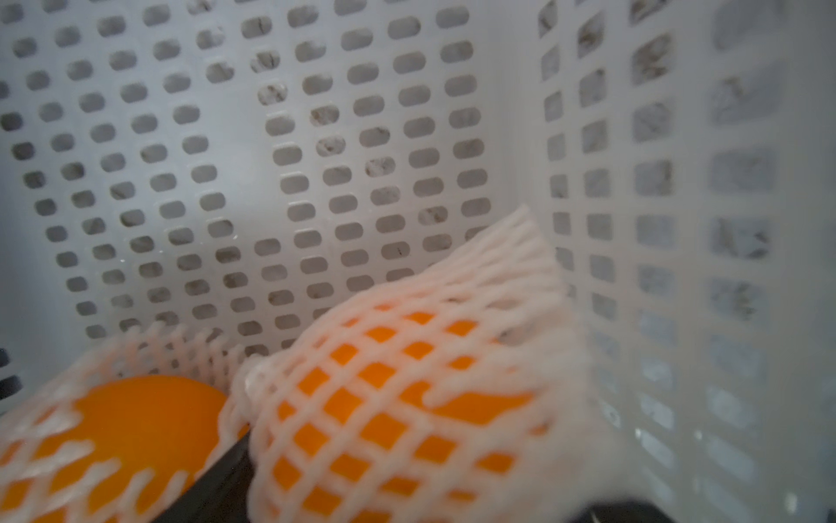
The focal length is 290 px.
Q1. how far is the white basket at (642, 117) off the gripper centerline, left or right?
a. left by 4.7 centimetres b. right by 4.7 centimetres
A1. b. right by 4.7 centimetres

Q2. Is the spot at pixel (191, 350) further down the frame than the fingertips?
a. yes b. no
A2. b. no

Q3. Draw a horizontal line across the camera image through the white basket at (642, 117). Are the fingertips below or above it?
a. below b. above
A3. a. below

